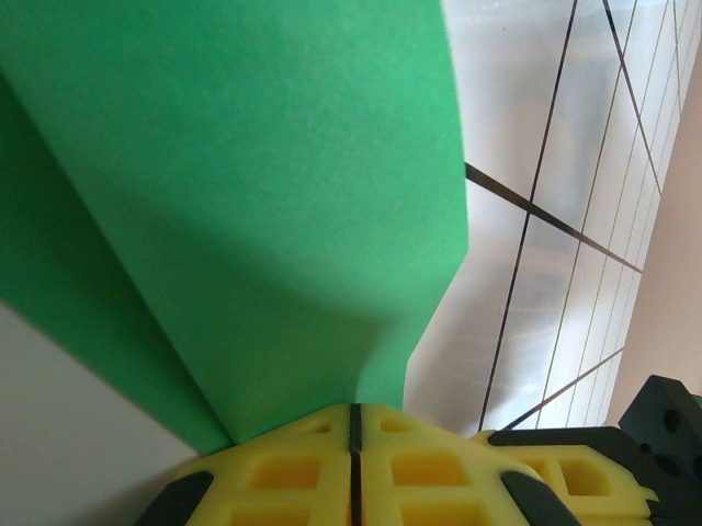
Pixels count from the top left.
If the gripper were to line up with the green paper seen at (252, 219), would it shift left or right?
left

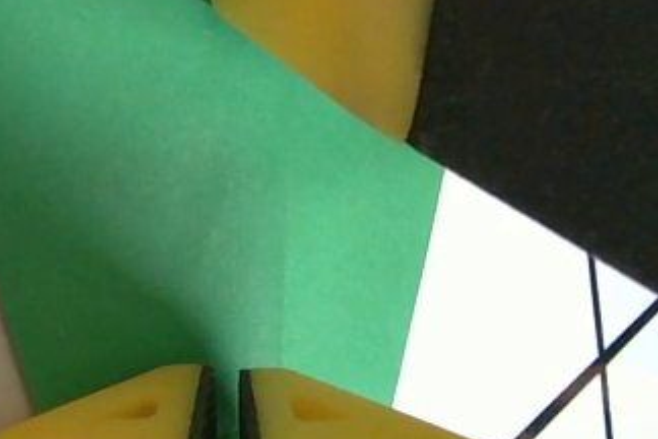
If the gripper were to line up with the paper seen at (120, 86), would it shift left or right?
left

